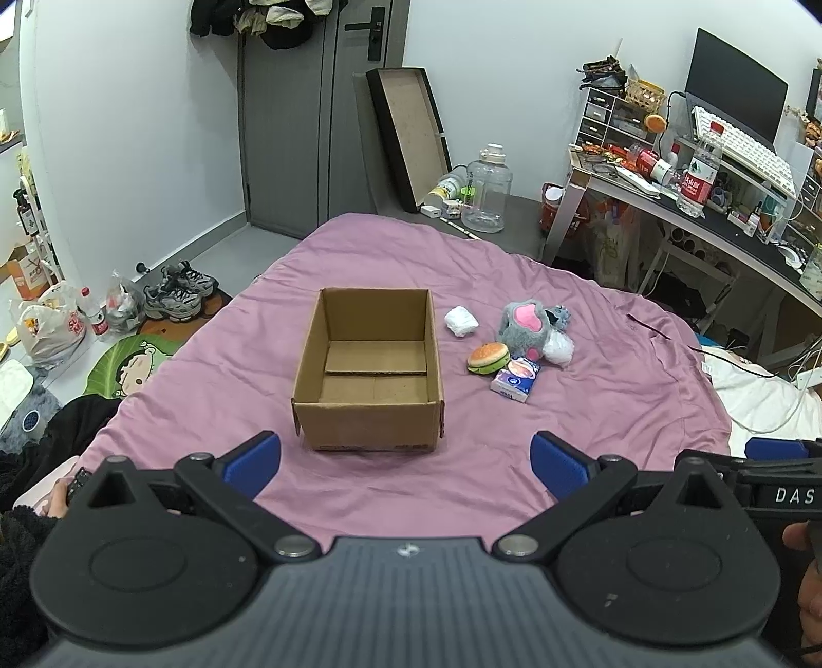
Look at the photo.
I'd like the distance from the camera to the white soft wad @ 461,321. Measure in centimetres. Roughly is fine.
58 centimetres
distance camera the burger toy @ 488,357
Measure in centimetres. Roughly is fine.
51 centimetres
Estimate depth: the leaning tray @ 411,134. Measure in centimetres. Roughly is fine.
100 centimetres
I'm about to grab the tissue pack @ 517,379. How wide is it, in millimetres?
49 millimetres
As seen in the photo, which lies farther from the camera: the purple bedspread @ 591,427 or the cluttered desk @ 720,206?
The cluttered desk
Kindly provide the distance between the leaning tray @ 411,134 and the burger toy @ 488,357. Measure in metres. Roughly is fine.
0.80 metres
